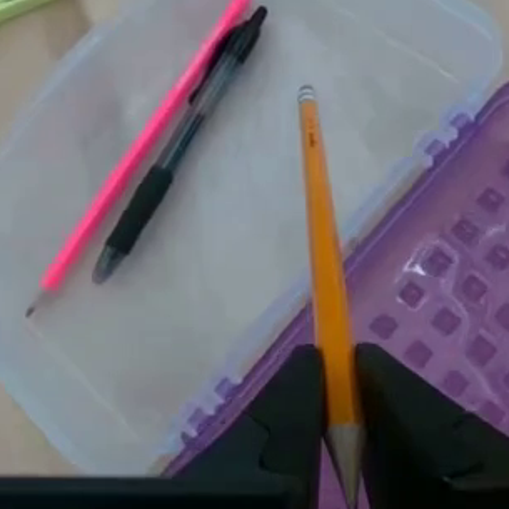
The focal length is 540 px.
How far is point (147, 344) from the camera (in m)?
0.217
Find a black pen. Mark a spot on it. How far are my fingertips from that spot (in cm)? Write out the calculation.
Where the fingertips would meet: pixel (333, 365), depth ≈ 10.9 cm
Black pen: pixel (147, 197), depth ≈ 22.4 cm
Forward = object depth - fingertip depth = 22.4 - 10.9 = 11.5 cm
Right of the fingertips ≈ -6.6 cm
Down from the fingertips ≈ -5.0 cm
Straight-line distance = √(forward² + right² + down²) = √(11.5² + (-6.6)² + (-5.0)²) = 14.2 cm
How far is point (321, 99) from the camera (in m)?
0.235
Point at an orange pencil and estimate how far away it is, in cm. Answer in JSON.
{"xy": [342, 438], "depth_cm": 8.7}
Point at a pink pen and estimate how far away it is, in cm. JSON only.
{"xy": [114, 187], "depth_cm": 23.0}
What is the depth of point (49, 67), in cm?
25.2
